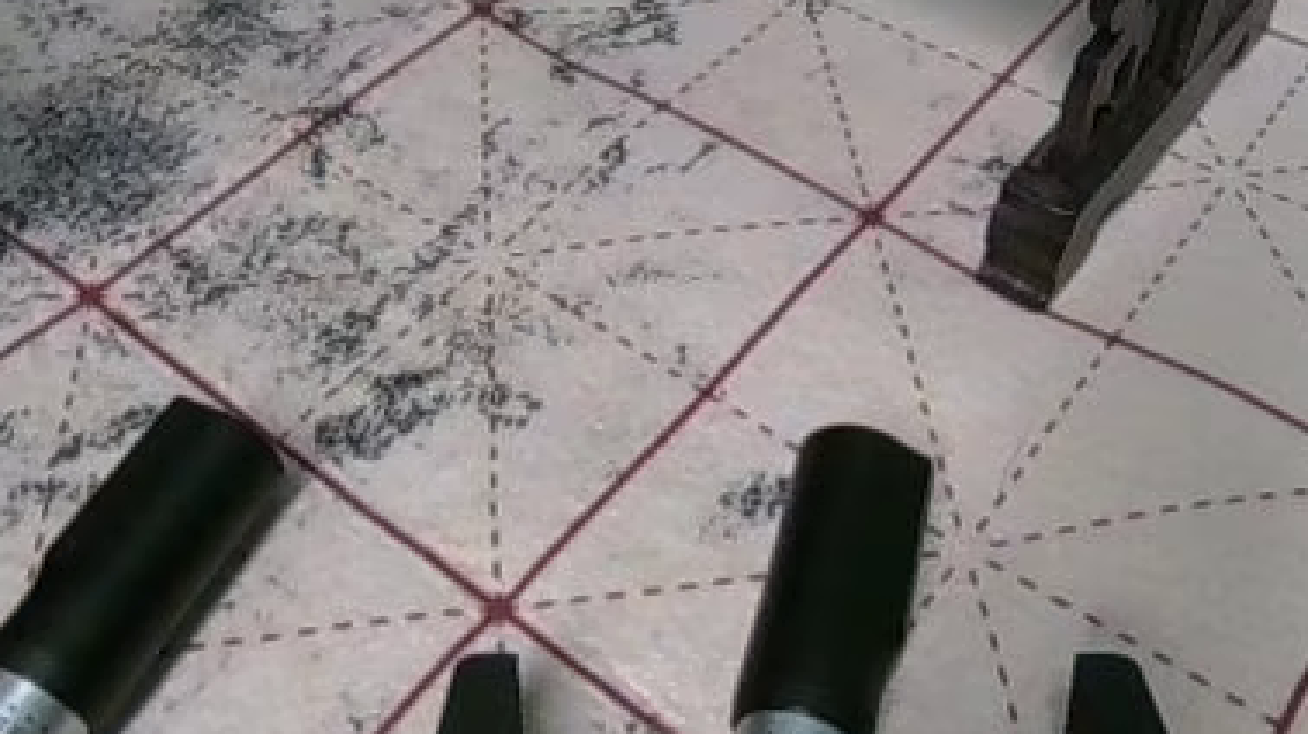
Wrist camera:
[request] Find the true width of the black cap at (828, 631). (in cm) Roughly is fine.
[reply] 2
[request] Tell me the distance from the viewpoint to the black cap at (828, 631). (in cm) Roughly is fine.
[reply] 18
